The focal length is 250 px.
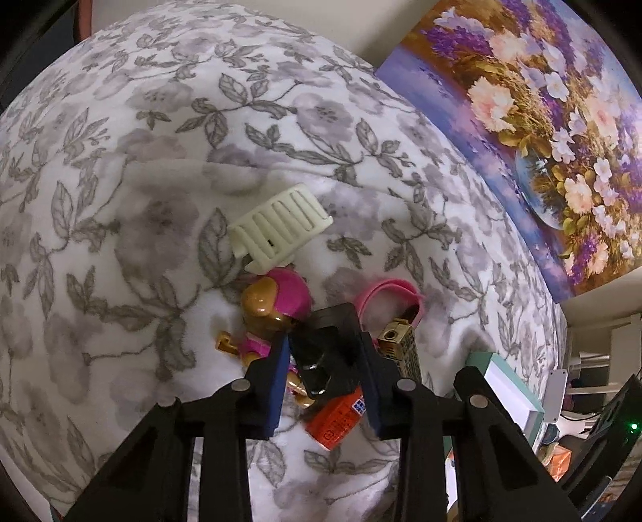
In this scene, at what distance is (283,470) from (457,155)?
41.5 centimetres

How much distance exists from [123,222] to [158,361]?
9.6cm

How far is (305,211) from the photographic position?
0.427ft

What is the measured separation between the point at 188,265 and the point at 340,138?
0.573ft

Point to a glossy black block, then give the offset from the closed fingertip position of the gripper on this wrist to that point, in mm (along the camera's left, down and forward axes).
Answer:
[321,333], offset (-1, -8, -18)

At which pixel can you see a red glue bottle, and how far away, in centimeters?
(337, 418), 13.8 centimeters

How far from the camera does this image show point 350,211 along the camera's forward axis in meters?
0.19

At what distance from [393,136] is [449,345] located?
23.1 cm

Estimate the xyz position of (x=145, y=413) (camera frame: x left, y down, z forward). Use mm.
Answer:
(112, 88, 110)

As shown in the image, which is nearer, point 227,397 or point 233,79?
point 227,397

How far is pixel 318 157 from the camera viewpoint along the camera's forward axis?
194 millimetres

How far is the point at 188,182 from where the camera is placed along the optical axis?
5.74 inches

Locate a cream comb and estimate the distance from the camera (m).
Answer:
(281,231), 0.122 m

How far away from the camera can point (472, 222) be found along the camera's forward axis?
0.853 ft

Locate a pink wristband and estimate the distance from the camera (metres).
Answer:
(396, 288), 0.183 metres

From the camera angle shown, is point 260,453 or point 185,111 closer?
point 260,453

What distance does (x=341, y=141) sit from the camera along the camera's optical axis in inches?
8.16

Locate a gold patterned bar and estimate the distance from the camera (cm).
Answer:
(405, 349), 14.3 cm

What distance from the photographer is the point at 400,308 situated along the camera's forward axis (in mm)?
193

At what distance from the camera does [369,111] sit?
235 mm

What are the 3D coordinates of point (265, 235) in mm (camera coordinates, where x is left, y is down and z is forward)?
(27, -20, 119)

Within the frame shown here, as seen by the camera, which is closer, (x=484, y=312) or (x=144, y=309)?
(x=144, y=309)
